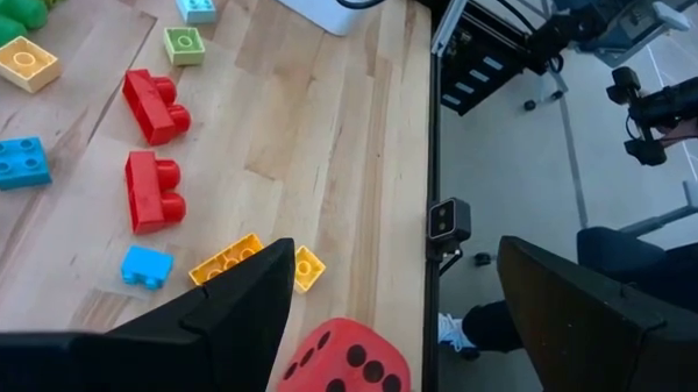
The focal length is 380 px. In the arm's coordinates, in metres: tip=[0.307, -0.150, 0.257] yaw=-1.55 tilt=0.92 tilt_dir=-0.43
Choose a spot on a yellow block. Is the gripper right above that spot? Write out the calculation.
Yellow block: at (27, 64)
Where the gripper would land: (223, 328)
Error right in the image ≈ -0.189 m
Error up in the image ≈ 0.194 m
Image right, in the arm's axes = (cos(yaw), sin(yaw)) = (cos(-1.55), sin(-1.55)) = (0.021, -1.000)
Image up, in the arm's axes = (-sin(yaw), cos(yaw)) = (1.000, 0.021)
Move = error right × image right + error up × image up = -0.189 × (0.021, -1.000) + 0.194 × (1.000, 0.021) = (0.190, 0.193) m
New position = tip + move = (0.307, -0.150) + (0.190, 0.193) = (0.497, 0.043) m
Length of the move = √(0.190² + 0.193²) = 0.271 m
Lined up (within 0.02 m)? 0.271 ≥ 0.02, so no
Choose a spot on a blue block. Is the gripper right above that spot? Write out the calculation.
Blue block: at (19, 169)
Where the gripper would land: (223, 328)
Error right in the image ≈ -0.167 m
Error up in the image ≈ 0.103 m
Image right, in the arm's axes = (cos(yaw), sin(yaw)) = (cos(-1.55), sin(-1.55)) = (0.021, -1.000)
Image up, in the arm's axes = (-sin(yaw), cos(yaw)) = (1.000, 0.021)
Move = error right × image right + error up × image up = -0.167 × (0.021, -1.000) + 0.103 × (1.000, 0.021) = (0.099, 0.169) m
New position = tip + move = (0.307, -0.150) + (0.099, 0.169) = (0.406, 0.019) m
Length of the move = √(0.099² + 0.169²) = 0.196 m
Lined up (within 0.02 m)? 0.196 ≥ 0.02, so no
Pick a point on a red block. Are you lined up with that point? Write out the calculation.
Red block: at (164, 119)
Where the gripper would land: (223, 328)
Error right in the image ≈ -0.082 m
Error up in the image ≈ 0.170 m
Image right, in the arm's axes = (cos(yaw), sin(yaw)) = (cos(-1.55), sin(-1.55)) = (0.021, -1.000)
Image up, in the arm's axes = (-sin(yaw), cos(yaw)) = (1.000, 0.021)
Move = error right × image right + error up × image up = -0.082 × (0.021, -1.000) + 0.170 × (1.000, 0.021) = (0.168, 0.086) m
New position = tip + move = (0.307, -0.150) + (0.168, 0.086) = (0.475, -0.064) m
Length of the move = √(0.168² + 0.086²) = 0.189 m
Lined up (within 0.02 m)? 0.189 ≥ 0.02, so no
